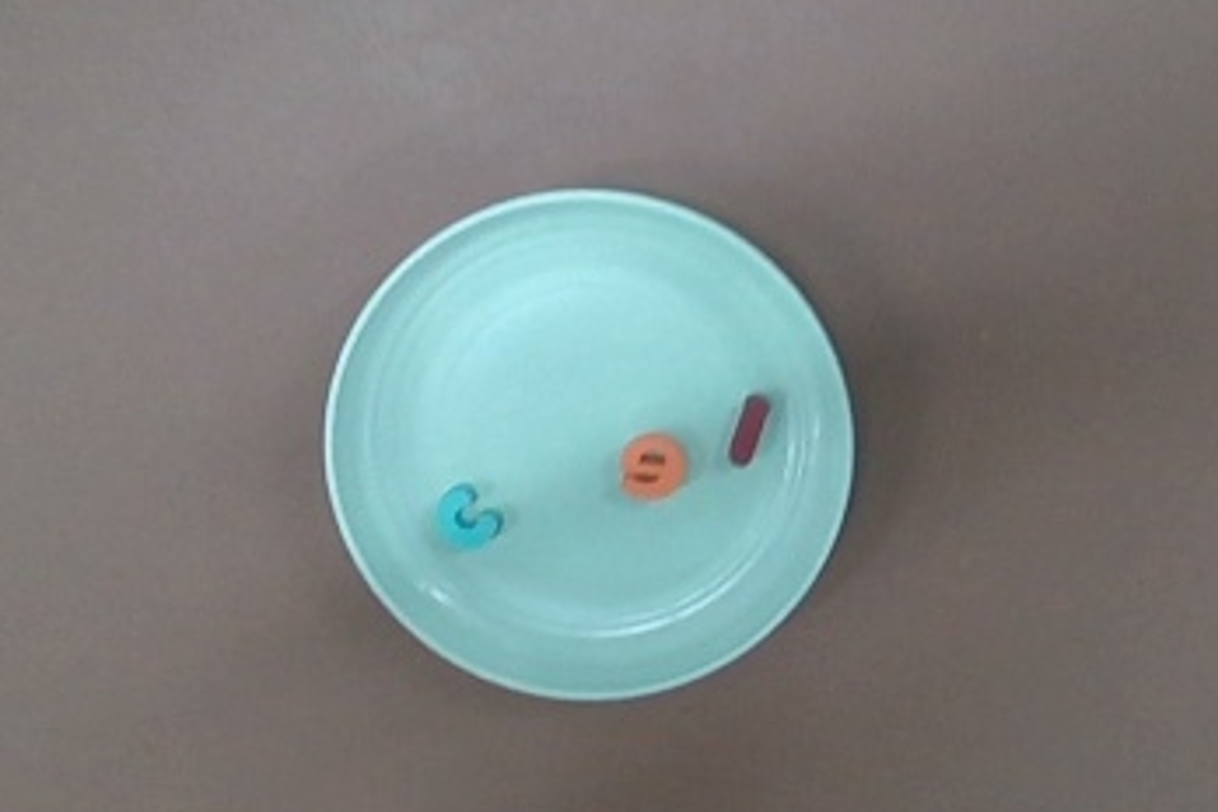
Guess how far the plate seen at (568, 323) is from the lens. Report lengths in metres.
0.518 metres
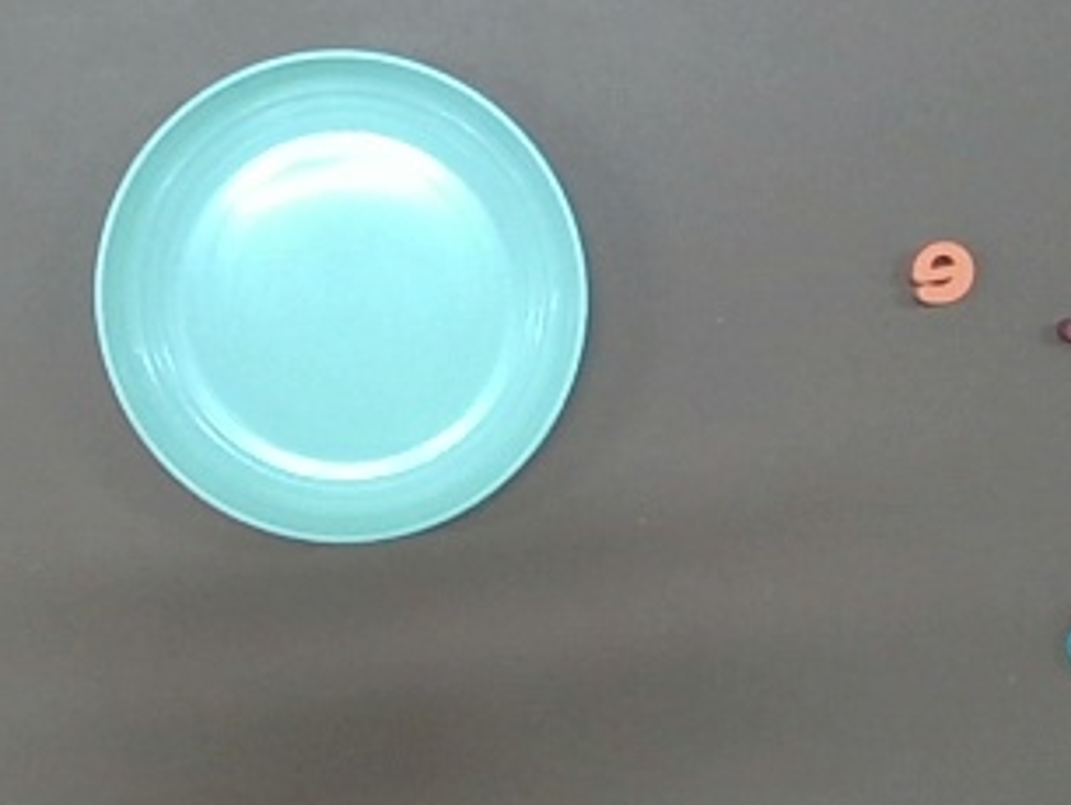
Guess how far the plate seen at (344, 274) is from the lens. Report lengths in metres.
0.562 metres
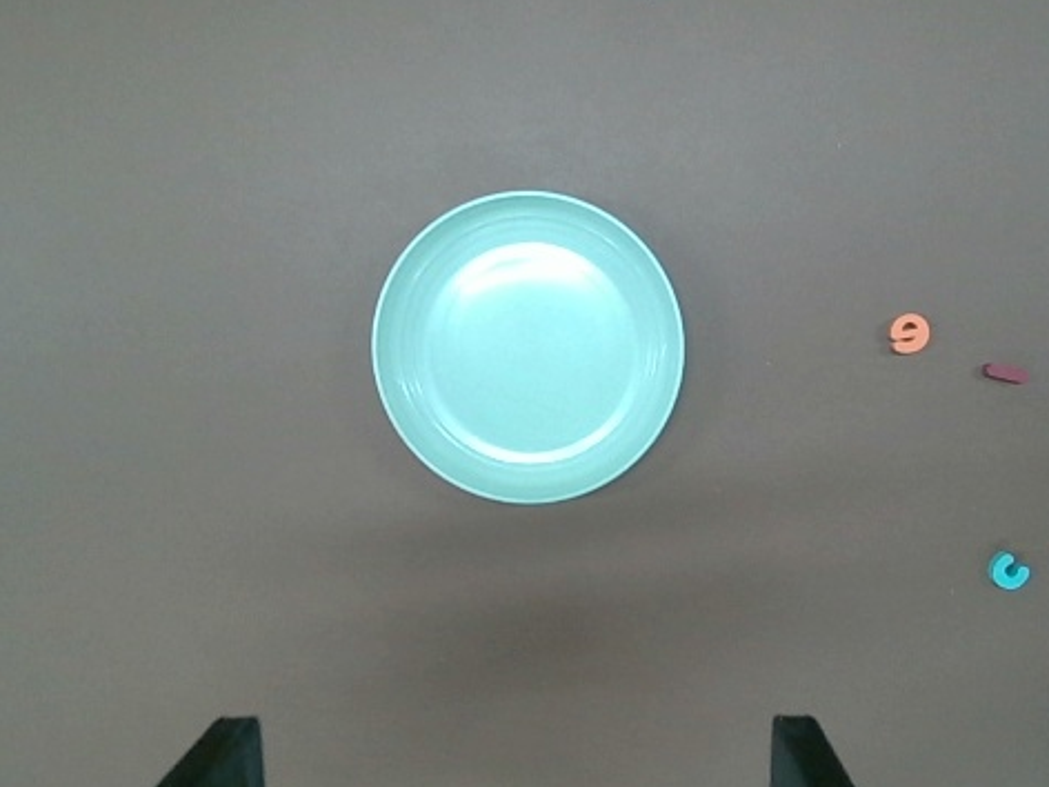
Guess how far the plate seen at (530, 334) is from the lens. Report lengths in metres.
0.563 metres
